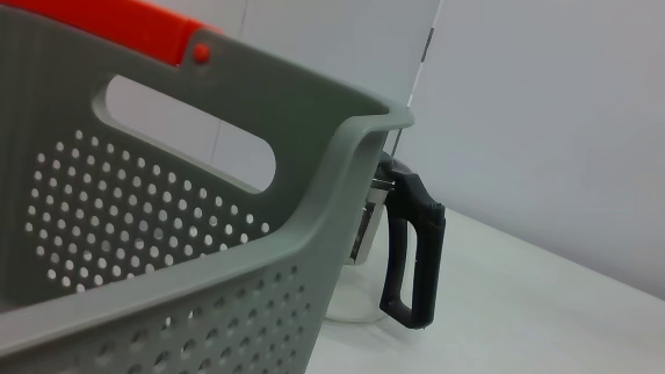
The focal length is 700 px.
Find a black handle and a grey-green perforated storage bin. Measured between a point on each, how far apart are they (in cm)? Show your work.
Black handle: at (409, 202), depth: about 48.1 cm
Grey-green perforated storage bin: at (166, 289), depth: about 16.1 cm
Offset across the image: about 8.3 cm
Depth offset = 48.1 - 16.1 = 32.0 cm
Straight-line distance = sqrt(offset across the image^2 + depth offset^2) = sqrt(8.3^2 + 32.0^2) = 33.1 cm
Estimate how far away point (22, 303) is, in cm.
39.5
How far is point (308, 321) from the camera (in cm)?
26.4
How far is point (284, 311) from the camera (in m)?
0.241
